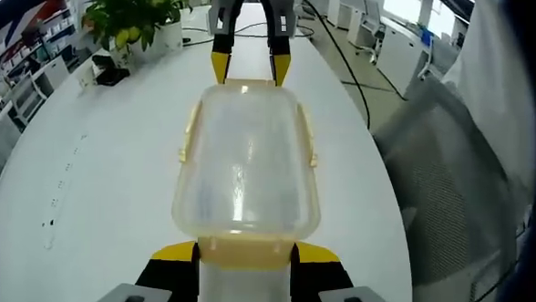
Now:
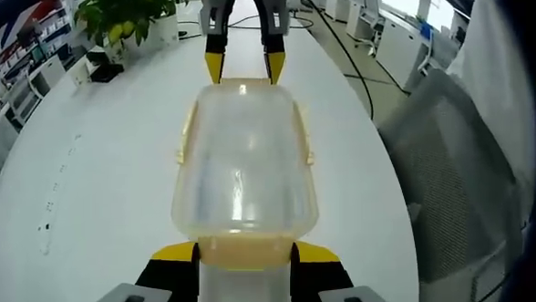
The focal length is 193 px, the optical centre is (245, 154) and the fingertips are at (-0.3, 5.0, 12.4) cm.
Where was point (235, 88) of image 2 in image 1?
[239, 89]
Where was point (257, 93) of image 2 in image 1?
[262, 94]
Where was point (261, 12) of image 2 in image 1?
[268, 14]
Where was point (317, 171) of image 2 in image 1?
[320, 173]
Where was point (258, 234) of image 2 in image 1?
[258, 235]
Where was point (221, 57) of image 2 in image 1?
[227, 58]
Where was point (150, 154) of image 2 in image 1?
[154, 156]
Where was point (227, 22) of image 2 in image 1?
[234, 24]
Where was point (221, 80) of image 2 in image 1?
[225, 81]
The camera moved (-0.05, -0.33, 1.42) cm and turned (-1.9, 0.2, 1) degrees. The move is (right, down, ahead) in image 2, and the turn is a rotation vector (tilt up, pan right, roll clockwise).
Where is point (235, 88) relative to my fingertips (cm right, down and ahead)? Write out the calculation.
Match in image 1: (239, 89)
Lens distortion: small
Without the rotation = (239, 89) rotated by (1.9, -0.2, -1) degrees = (237, 82)
Disparity in y = 82 − 88 = -6 px, too small to triangulate
Depth by eye ≈ 21.0 cm
Right of the camera ≈ -1.2 cm
Down from the camera ≈ -7.4 cm
Offset = (right, down, depth) − fingertips = (-1.2, -7.4, 21.0) − (-0.3, 5.0, 12.4) = (-0.9, -12.4, 8.6) cm
Between the fingers? no
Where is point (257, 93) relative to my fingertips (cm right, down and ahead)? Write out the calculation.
Match in image 1: (262, 94)
Lens distortion: small
Without the rotation = (262, 94) rotated by (1.9, -0.2, -1) degrees = (260, 87)
Disparity in y = 87 − 93 = -6 px, too small to triangulate
Depth by eye ≈ 20.7 cm
Right of the camera ≈ 1.3 cm
Down from the camera ≈ -6.7 cm
Offset = (right, down, depth) − fingertips = (1.3, -6.7, 20.7) − (-0.3, 5.0, 12.4) = (1.6, -11.7, 8.3) cm
Between the fingers? no
